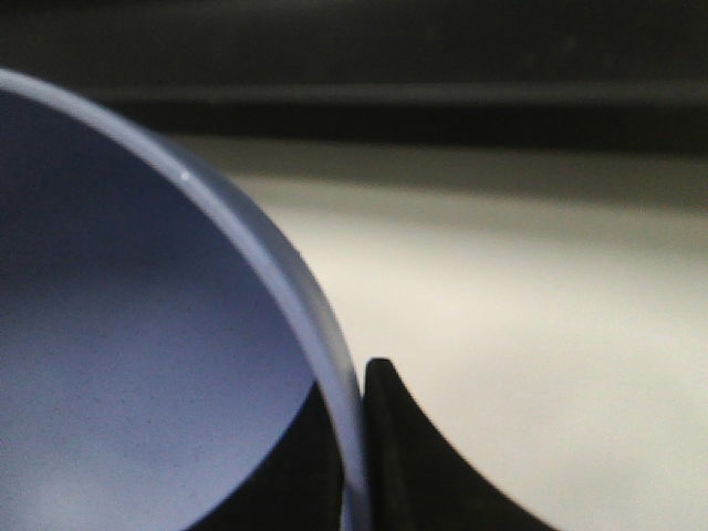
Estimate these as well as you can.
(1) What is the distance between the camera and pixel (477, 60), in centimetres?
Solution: 27.1 centimetres
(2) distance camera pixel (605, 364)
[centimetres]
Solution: 31.3 centimetres
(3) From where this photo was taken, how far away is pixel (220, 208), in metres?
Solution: 0.093 metres
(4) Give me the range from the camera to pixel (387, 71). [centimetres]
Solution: 29.0 centimetres
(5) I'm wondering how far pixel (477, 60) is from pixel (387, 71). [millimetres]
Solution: 47 millimetres
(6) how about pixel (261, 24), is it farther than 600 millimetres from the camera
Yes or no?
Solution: No
